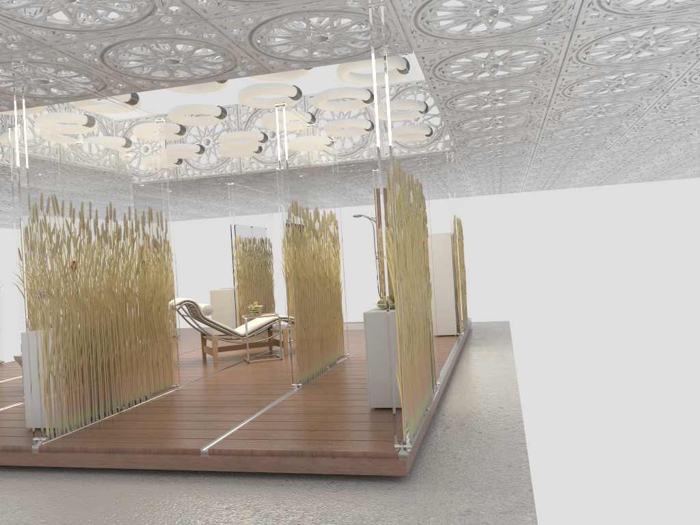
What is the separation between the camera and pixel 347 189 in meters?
13.5

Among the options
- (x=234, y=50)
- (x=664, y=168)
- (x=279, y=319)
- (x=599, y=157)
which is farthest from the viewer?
(x=664, y=168)

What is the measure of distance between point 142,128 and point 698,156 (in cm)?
1060

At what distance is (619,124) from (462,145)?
7.14 ft

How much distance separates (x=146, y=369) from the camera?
5319mm

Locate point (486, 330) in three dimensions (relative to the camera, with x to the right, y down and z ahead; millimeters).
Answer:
(2347, 1171, 10433)

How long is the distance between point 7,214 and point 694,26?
48.3 feet

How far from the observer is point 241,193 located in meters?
10.6

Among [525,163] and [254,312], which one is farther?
[525,163]

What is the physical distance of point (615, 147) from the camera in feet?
33.3

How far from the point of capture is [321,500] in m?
3.27

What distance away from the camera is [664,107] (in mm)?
7465

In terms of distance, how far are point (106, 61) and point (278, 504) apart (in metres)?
3.57

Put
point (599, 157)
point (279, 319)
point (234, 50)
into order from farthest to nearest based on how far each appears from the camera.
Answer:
point (599, 157)
point (279, 319)
point (234, 50)

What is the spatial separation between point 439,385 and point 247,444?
196 cm

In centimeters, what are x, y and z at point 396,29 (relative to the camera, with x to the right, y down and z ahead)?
(30, -150, 390)

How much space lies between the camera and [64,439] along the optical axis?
421cm

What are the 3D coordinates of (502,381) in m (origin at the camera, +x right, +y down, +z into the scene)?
(1.53, 1.20, 6.11)

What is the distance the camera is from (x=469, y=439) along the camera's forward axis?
4.21 meters

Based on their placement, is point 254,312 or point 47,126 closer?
point 47,126

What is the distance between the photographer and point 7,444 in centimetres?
416

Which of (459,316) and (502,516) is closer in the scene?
(502,516)

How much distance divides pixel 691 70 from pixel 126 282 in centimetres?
567
